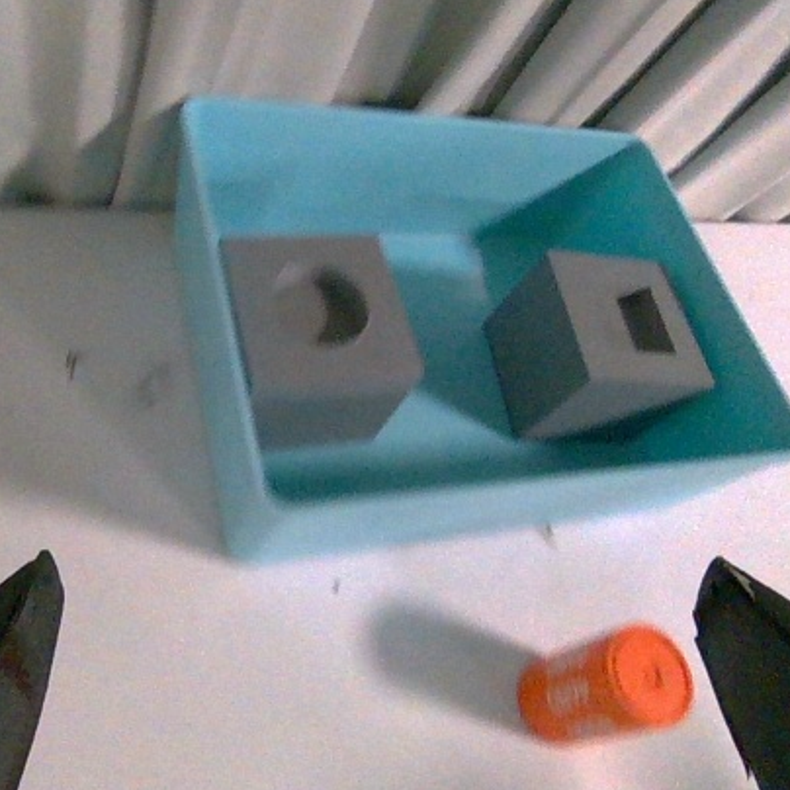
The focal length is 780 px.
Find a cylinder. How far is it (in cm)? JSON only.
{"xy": [607, 681], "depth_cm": 34.8}
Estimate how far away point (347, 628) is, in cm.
40.8
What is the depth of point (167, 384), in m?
0.44
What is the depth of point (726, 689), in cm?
9.4
